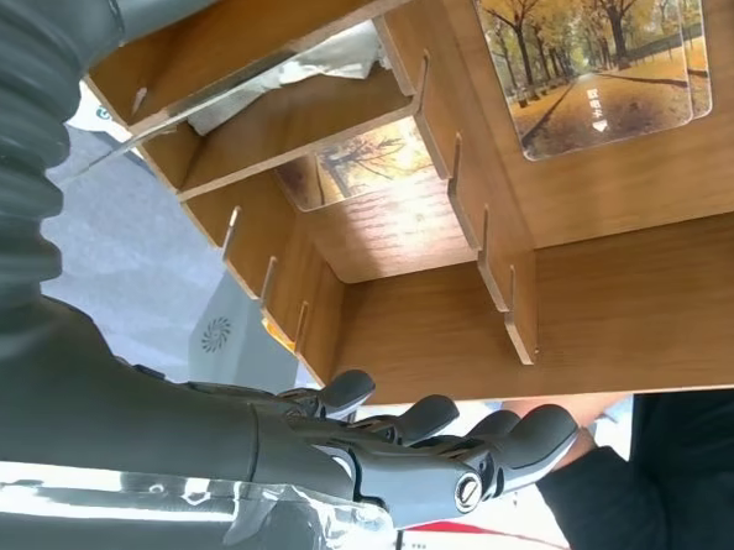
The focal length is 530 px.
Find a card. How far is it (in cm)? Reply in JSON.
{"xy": [587, 53], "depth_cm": 16.1}
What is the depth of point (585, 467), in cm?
64.1
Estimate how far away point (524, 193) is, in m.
0.20
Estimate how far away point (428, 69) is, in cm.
15.0
